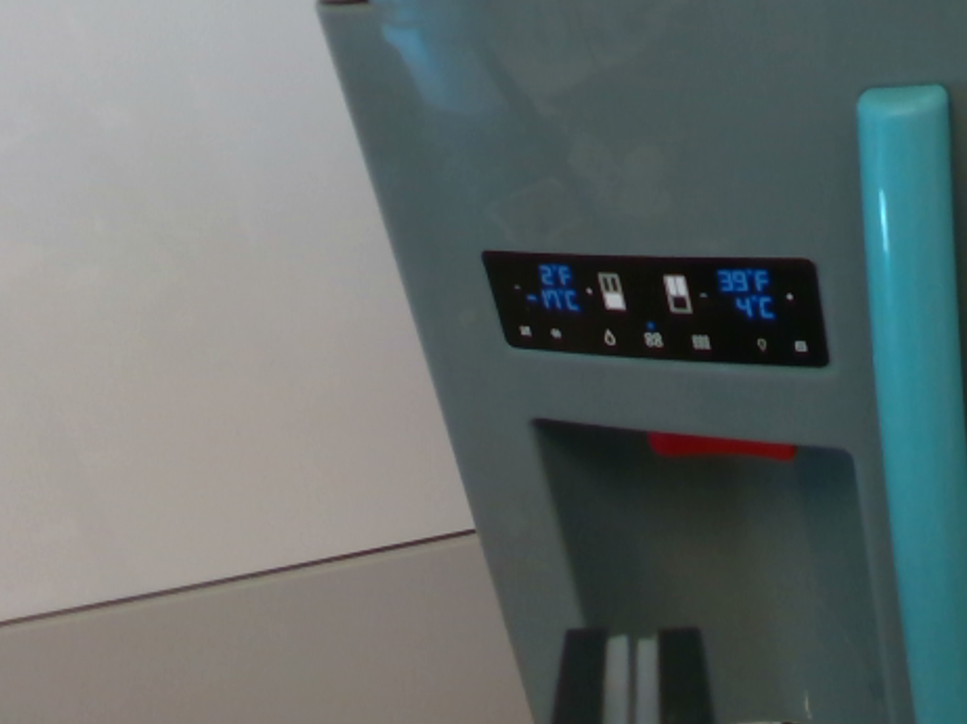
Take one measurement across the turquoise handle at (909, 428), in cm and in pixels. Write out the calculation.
Physical size: about 1.8 cm
Opposite edges: (880, 431), (965, 425)
Size in the image = sqrt((965 - 880)^2 + (431 - 425)^2) = 85 px
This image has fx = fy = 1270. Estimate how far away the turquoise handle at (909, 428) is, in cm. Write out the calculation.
Distance = focal length * physical size / size in the image = 1270 * 1.8 / 85 = 26.9 cm
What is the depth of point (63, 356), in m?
0.62
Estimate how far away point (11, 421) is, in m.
0.63
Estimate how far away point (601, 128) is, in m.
0.28
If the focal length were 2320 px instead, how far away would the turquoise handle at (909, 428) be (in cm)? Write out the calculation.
Distance = focal length * physical size / size in the image = 2320 * 1.8 / 85 = 49.1 cm
